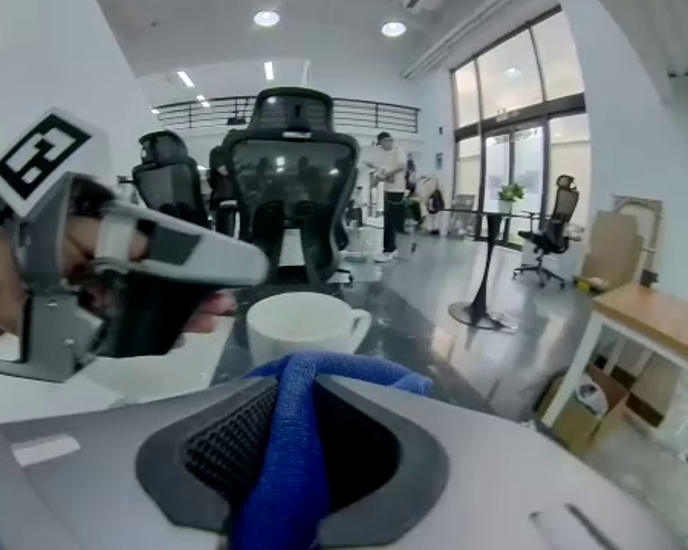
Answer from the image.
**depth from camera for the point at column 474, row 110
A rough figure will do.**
4.36 m

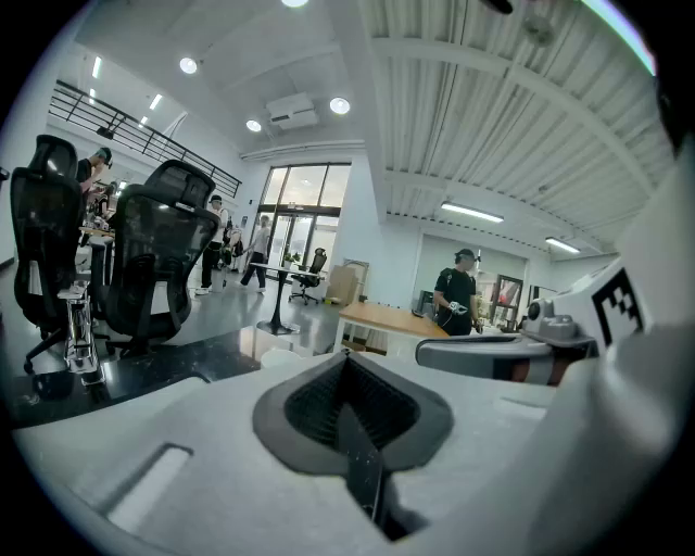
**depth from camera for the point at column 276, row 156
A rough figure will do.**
4.90 m

